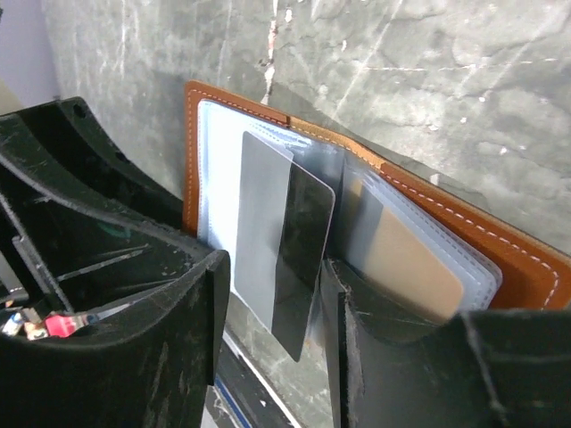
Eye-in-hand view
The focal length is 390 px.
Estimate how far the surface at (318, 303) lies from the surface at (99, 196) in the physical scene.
Approx. 4.5 inches
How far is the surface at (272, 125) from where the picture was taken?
Approx. 5.3 inches
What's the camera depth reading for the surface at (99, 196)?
Approx. 7.2 inches
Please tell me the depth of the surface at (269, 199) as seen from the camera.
Approx. 5.7 inches
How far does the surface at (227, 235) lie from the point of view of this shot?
Approx. 6.7 inches
